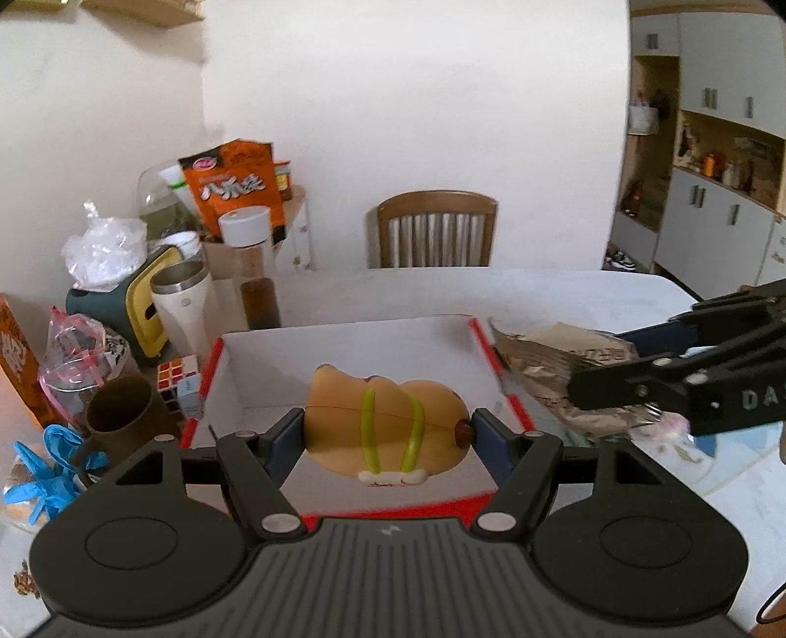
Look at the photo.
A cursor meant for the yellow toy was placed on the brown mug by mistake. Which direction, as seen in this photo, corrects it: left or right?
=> right
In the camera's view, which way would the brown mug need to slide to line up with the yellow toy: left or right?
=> right
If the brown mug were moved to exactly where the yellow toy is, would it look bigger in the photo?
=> yes
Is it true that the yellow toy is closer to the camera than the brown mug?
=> yes
